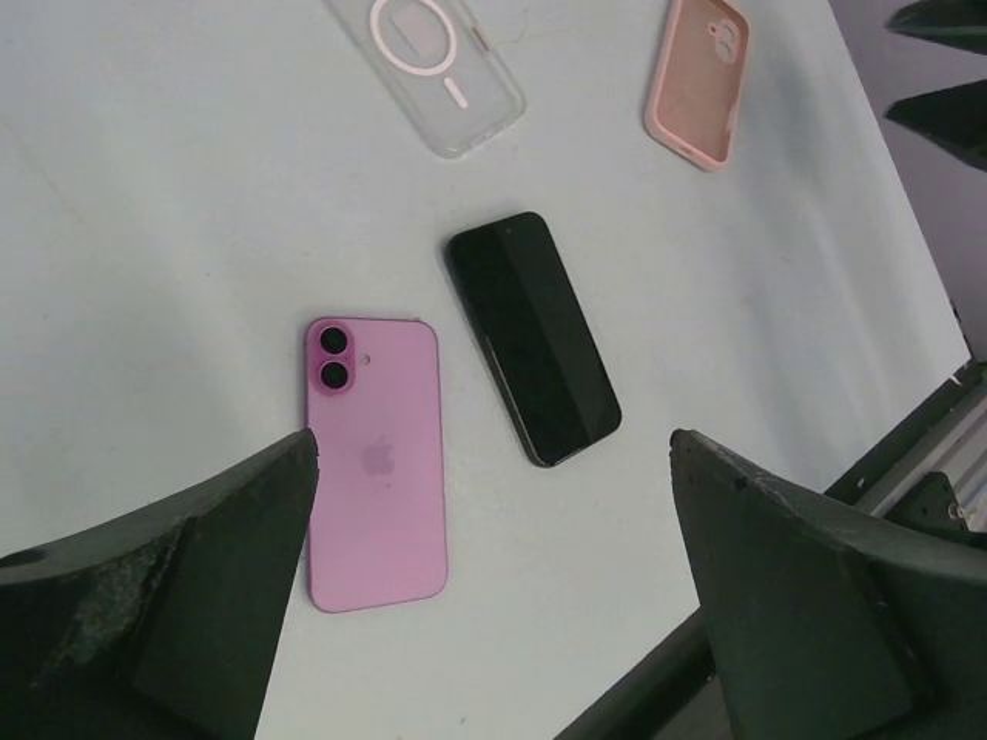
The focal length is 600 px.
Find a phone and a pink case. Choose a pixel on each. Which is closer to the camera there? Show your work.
Phone: at (505, 262), depth: about 35.8 cm
Pink case: at (690, 116), depth: about 45.2 cm
Depths: 35.8 < 45.2
Answer: phone
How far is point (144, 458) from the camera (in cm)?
26.7
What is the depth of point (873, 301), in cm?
53.6
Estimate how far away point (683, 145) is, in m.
0.440
